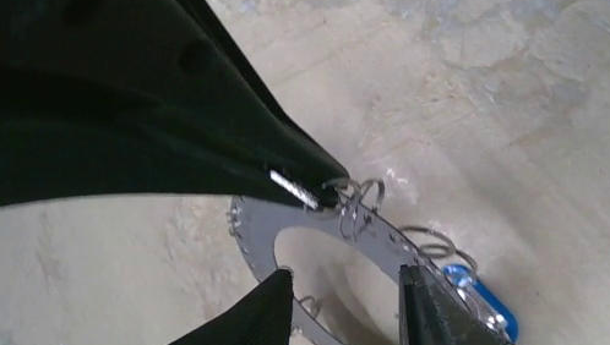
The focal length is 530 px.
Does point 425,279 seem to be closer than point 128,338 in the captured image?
Yes

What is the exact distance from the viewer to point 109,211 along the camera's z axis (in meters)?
0.46

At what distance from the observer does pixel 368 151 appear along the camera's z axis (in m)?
0.29

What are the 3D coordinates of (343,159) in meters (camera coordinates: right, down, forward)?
(0.023, -0.007, 0.300)

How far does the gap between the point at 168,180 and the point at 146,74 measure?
31mm

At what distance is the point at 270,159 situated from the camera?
0.14 meters

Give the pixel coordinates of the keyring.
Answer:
(368,240)

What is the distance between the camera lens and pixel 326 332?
289mm

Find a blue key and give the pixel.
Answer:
(485, 308)

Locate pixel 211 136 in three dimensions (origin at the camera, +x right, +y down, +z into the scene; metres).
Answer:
(-0.022, -0.008, 0.129)

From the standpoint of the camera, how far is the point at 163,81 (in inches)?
4.20

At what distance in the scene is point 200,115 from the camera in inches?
4.71

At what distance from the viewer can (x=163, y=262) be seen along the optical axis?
0.41m

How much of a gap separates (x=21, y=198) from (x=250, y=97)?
0.169 ft

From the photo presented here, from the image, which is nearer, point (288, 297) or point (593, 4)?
point (288, 297)

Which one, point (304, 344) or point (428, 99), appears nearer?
point (428, 99)

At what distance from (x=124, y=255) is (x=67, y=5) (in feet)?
1.29

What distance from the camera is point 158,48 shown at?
0.330ft

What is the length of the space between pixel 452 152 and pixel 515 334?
9.1cm
